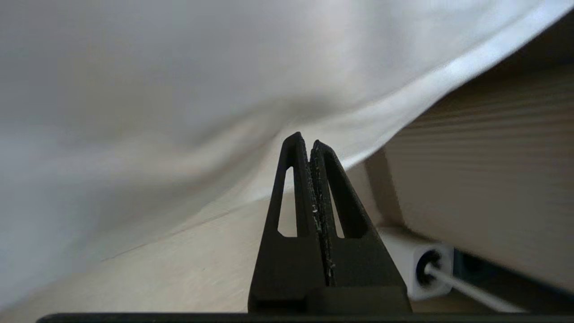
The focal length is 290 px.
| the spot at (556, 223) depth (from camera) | 31.5 cm |
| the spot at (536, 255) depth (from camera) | 34.6 cm |
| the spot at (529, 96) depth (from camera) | 30.9 cm |
